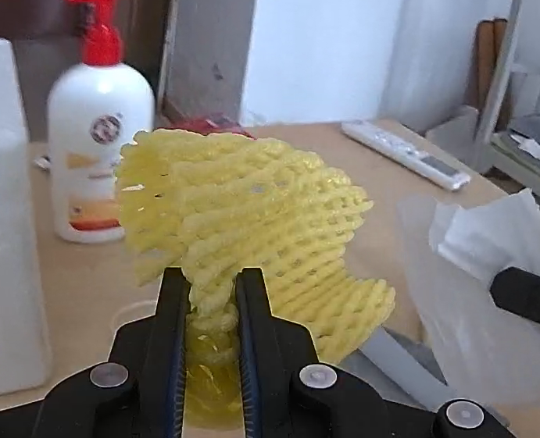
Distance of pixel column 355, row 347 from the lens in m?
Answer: roughly 0.153 m
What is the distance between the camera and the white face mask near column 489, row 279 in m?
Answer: roughly 0.203 m
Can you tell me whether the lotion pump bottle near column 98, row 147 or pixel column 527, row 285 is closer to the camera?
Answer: pixel column 527, row 285
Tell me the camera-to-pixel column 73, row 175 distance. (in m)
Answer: roughly 0.334 m
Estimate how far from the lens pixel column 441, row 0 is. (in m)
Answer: roughly 2.031 m
